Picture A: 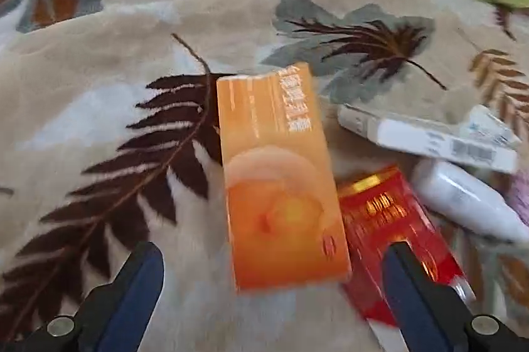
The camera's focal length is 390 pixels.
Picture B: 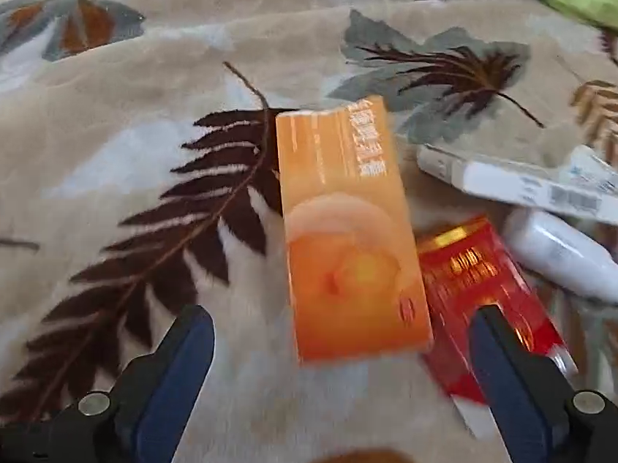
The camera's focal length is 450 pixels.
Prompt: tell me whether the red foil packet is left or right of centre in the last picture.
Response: Right.

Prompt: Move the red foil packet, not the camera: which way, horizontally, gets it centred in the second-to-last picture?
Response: Left.

